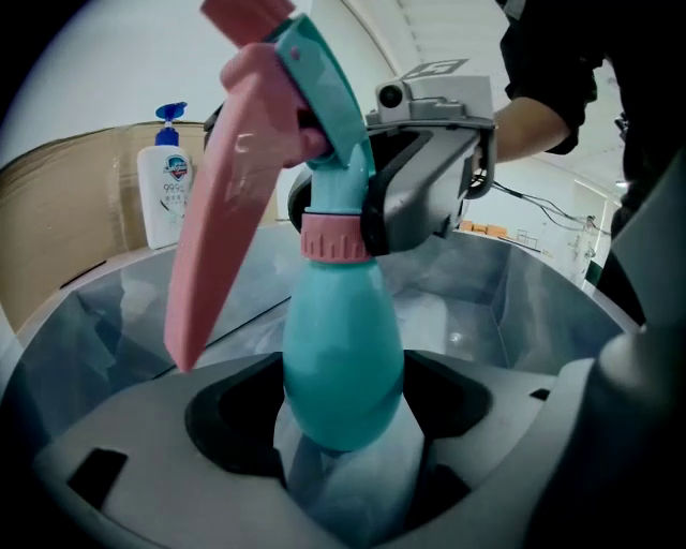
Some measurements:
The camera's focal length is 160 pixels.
farthest of the point at (386, 227) and the point at (257, 310) = The point at (257, 310)
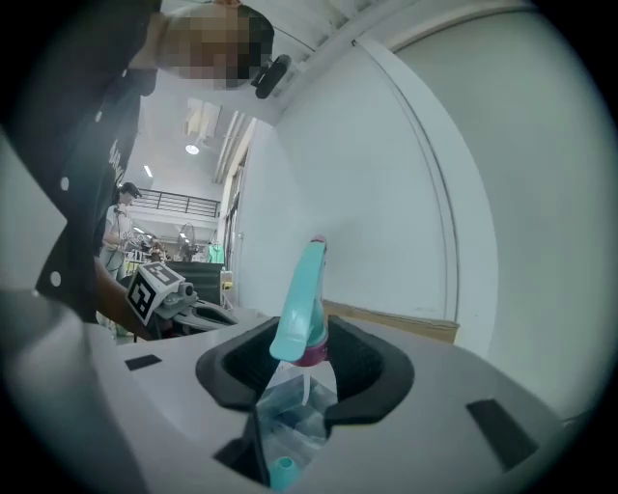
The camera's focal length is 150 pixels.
farthest of the point at (222, 141) and the point at (339, 187) = The point at (222, 141)
